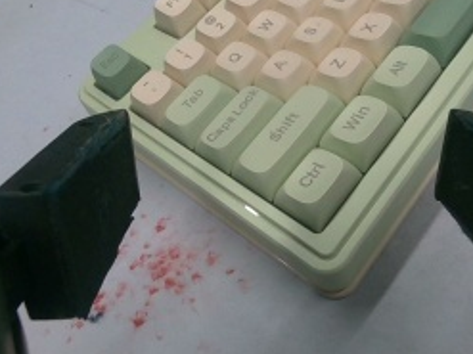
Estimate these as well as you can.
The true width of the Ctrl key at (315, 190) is 2.2 cm.
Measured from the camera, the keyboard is 14.6 cm away.
